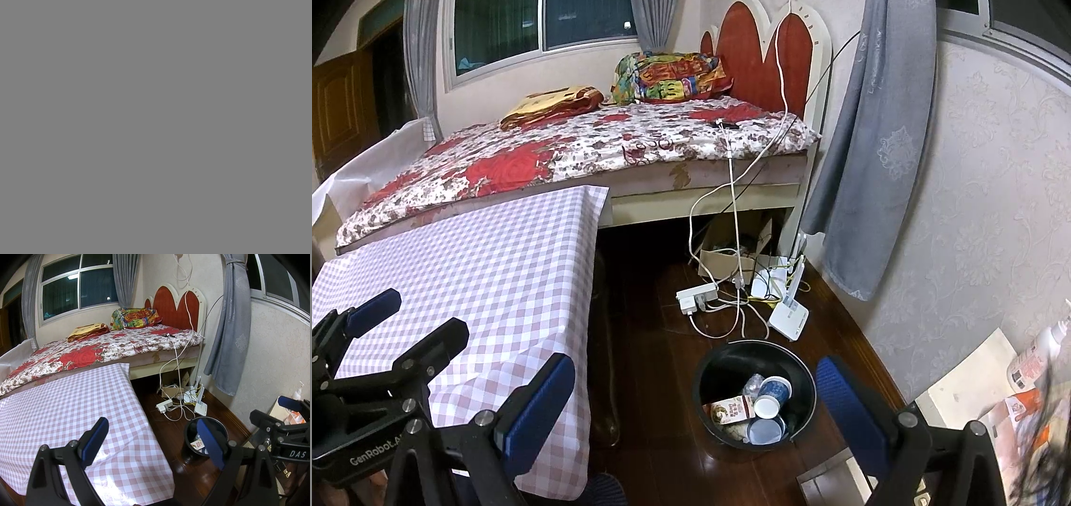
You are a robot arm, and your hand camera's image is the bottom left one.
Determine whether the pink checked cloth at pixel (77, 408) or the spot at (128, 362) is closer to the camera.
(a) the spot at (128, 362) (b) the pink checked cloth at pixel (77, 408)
(b) the pink checked cloth at pixel (77, 408)
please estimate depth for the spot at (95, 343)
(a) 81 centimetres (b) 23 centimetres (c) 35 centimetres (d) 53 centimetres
(a) 81 centimetres
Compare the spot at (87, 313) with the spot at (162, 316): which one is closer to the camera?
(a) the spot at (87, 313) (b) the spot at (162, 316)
(b) the spot at (162, 316)
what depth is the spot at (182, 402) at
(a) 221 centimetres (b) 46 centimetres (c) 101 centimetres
(c) 101 centimetres
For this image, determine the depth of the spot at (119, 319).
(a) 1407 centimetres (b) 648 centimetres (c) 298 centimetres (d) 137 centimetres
(d) 137 centimetres
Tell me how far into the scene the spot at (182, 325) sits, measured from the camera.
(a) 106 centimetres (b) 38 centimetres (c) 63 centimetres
(a) 106 centimetres
